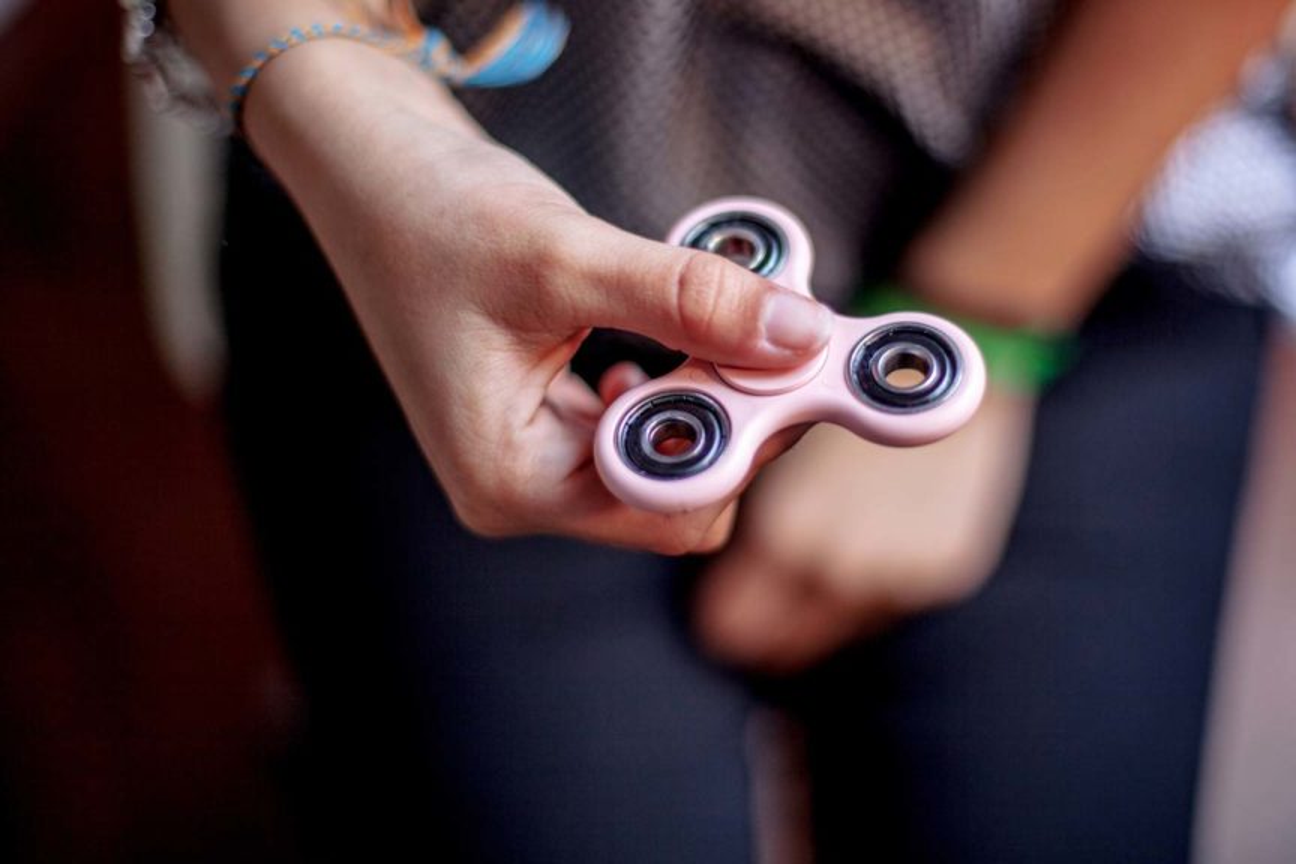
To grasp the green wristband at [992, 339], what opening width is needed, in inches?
Around 0.5 in, I'd say.
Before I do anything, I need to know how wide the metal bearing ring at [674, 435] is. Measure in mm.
Close to 22 mm.
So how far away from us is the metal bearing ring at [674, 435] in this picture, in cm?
I'd say 36.7 cm.
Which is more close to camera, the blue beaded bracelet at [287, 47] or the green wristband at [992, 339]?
The blue beaded bracelet is closer to the camera.
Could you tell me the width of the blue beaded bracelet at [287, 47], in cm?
Approximately 0.3 cm.
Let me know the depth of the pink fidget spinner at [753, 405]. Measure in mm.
Roughly 366 mm.
